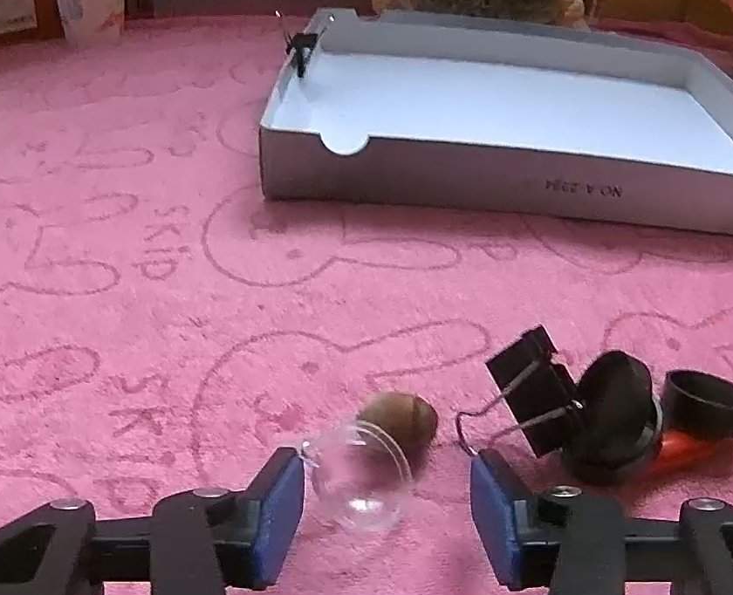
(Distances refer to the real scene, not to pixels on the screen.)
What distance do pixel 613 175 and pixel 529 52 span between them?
8.81 inches

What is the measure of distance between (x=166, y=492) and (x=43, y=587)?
0.113 metres

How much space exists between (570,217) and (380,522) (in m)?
0.184

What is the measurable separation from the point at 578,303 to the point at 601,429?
0.092m

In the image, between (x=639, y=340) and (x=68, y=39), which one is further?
(x=68, y=39)

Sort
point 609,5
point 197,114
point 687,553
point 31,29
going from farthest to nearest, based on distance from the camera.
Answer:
point 609,5, point 31,29, point 197,114, point 687,553

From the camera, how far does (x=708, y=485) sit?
0.601ft

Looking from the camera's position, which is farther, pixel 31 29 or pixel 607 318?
pixel 31 29

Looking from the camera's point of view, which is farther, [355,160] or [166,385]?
[355,160]

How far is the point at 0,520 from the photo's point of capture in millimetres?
165

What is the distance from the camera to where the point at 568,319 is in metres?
0.242

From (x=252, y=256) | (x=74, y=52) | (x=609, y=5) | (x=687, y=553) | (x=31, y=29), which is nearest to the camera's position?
(x=687, y=553)

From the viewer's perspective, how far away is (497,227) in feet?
0.941

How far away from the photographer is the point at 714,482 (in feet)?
0.604

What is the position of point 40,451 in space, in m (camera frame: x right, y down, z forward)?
(-0.105, 0.049, 0.186)

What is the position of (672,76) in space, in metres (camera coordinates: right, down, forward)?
(0.242, -0.178, 0.458)

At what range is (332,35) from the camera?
0.461m

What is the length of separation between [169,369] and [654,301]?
0.634 ft

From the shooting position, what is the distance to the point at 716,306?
253 millimetres

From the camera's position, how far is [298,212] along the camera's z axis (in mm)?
293

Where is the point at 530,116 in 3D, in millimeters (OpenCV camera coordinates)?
(102, -114, 390)

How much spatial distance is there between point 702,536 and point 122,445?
0.546 feet

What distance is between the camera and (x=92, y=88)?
420 millimetres
